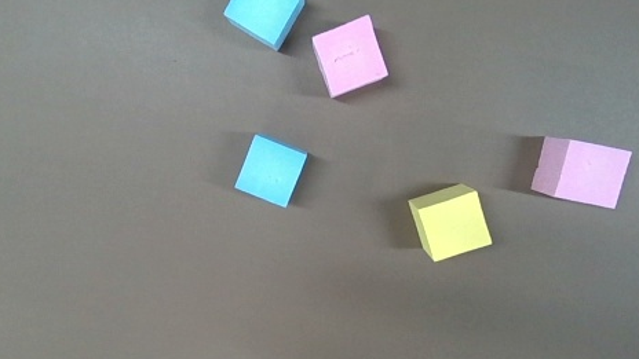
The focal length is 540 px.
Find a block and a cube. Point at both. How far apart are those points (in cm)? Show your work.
Block: pixel (347, 50), depth: about 53.8 cm
Cube: pixel (448, 216), depth: about 55.5 cm
Difference in the image plane: about 19.9 cm
Depth difference = 55.5 - 53.8 = 1.7 cm
Distance = sqrt(difference in the image plane^2 + depth difference^2) = sqrt(19.9^2 + 1.7^2) = 20.0 cm
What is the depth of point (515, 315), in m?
0.631
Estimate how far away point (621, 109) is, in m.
0.580
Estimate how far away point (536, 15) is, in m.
0.570
